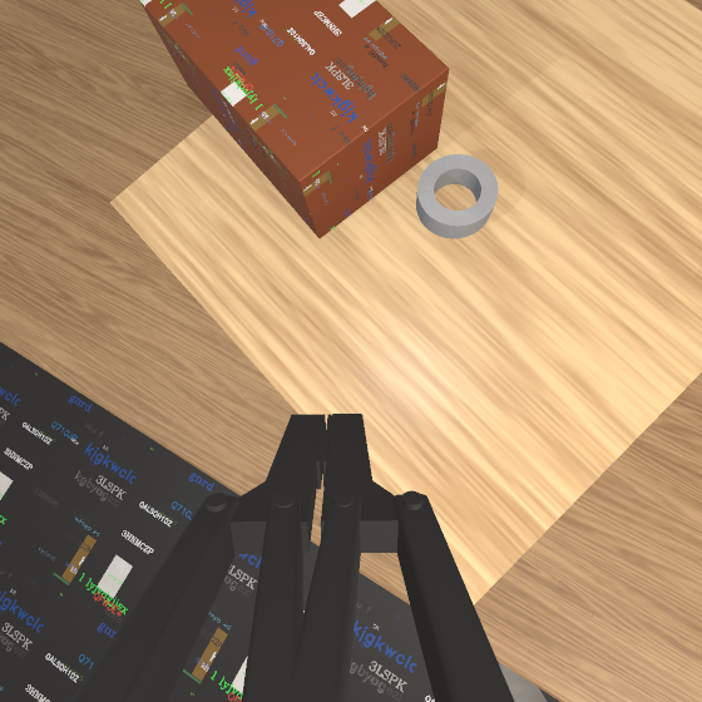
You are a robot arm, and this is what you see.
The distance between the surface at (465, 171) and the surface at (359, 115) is 9.0 centimetres.
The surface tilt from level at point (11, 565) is 0 degrees.
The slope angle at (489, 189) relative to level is 0 degrees.
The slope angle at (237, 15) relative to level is 0 degrees.
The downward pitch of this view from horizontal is 77 degrees.
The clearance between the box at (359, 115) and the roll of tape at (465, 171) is 1.5 centimetres.
